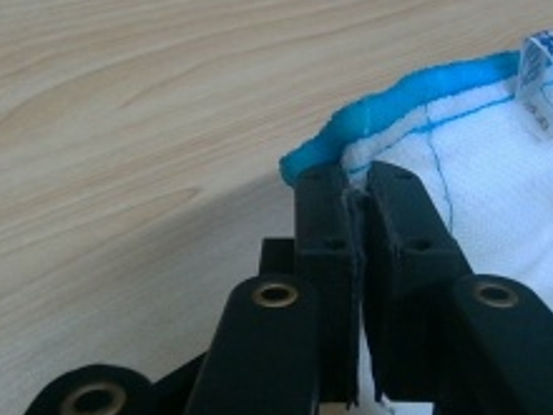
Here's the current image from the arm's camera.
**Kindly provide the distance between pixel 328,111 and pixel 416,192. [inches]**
approximately 5.8in

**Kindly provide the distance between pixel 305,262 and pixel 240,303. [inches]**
approximately 0.5in

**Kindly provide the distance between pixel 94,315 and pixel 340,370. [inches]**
approximately 4.4in

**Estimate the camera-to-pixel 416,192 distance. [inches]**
approximately 3.4in

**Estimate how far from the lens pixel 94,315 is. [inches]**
approximately 6.7in

